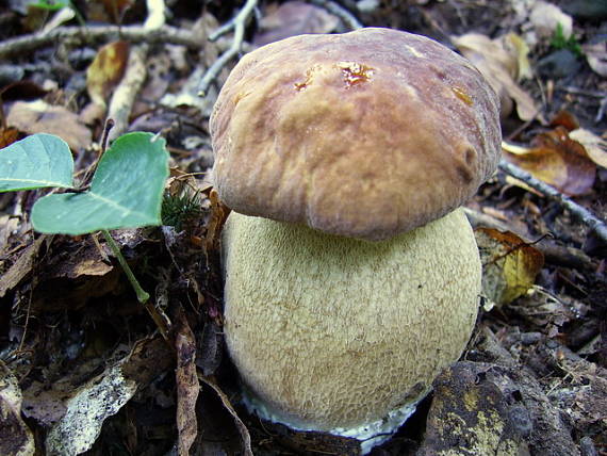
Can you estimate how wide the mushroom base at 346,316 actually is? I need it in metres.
0.072 m
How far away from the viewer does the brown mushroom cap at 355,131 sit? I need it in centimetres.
17.8 cm
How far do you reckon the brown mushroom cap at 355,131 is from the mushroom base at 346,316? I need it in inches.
2.1 in
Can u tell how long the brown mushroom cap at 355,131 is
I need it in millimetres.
70 mm
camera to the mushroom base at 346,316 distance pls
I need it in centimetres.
20.2 cm
